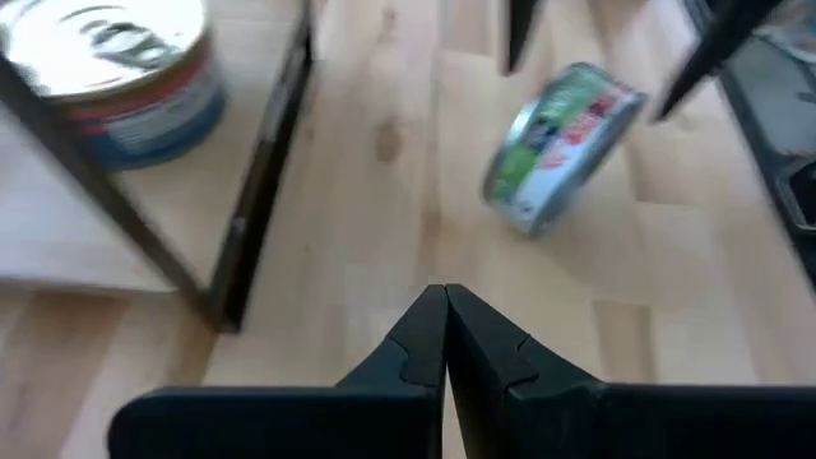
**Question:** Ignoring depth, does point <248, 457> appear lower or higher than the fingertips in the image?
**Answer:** In the image, point <248, 457> appears lower than the fingertips.

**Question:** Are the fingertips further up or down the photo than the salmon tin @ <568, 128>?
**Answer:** The fingertips are further down in the photo.

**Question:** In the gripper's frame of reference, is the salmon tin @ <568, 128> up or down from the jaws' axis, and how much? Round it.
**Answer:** For the arm to point straight at the salmon tin @ <568, 128>, its up/down shift in the gripper frame is 4 centimetres up.

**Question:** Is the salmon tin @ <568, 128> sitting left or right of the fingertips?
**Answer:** Right, as far as I can tell.

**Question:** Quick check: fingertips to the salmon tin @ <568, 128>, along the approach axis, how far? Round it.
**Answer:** Something like 9 centimetres.

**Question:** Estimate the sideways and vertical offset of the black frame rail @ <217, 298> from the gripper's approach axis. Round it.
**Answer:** Go 9 centimetres to the left and 3 centimetres down.

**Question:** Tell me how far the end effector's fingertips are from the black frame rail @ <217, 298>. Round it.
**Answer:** 11 centimetres.

